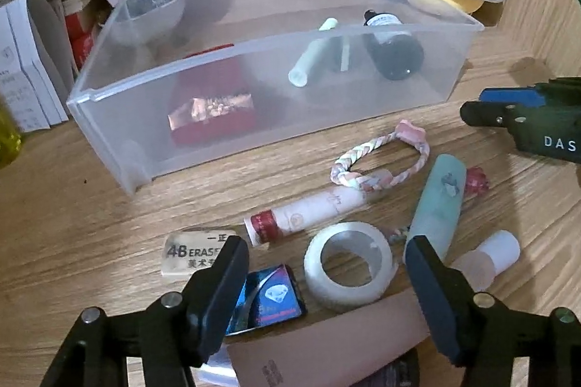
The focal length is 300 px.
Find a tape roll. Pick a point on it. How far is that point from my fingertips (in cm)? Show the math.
Where the fingertips would meet: pixel (326, 242), depth ≈ 13.1 cm
Tape roll: pixel (363, 240), depth ≈ 13.0 cm
Forward = object depth − fingertip depth = 13.0 − 13.1 = -0.1 cm
Right of the fingertips ≈ 1.7 cm
Down from the fingertips ≈ -0.1 cm
Straight-line distance = √(forward² + right² + down²) = √((-0.1)² + 1.7² + (-0.1)²) = 1.7 cm
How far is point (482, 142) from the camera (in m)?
0.21
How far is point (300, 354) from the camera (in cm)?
8.7
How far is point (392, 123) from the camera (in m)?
0.21
